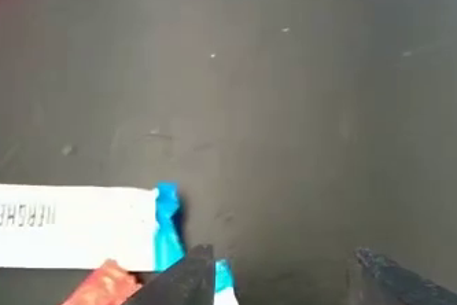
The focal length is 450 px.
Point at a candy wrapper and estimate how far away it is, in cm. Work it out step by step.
Pixel: (15, 226)
Opposite edges: (57, 266), (58, 186)
Apparent size = √((58 − 57)² + (266 − 186)²) = 80 px
Physical size ≈ 3.0 cm
Depth = focal length × physical size / apparent size = 450 × 3.0 / 80 = 16.9 cm
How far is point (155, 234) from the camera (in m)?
0.164
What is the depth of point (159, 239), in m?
0.163
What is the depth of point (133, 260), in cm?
16.3
